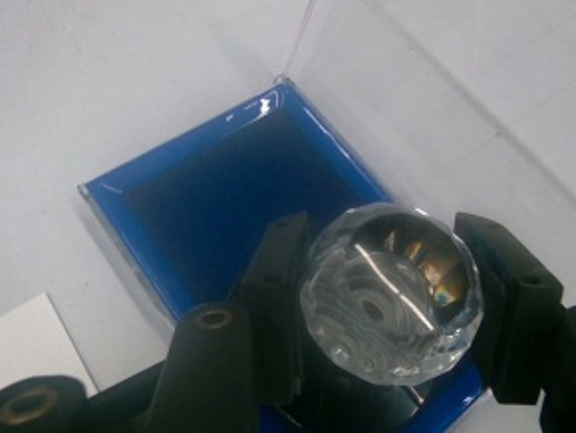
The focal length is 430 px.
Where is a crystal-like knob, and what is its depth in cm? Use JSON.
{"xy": [390, 290], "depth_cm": 8.5}
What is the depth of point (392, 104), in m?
0.19
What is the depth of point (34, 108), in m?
0.17
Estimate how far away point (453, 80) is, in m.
0.20
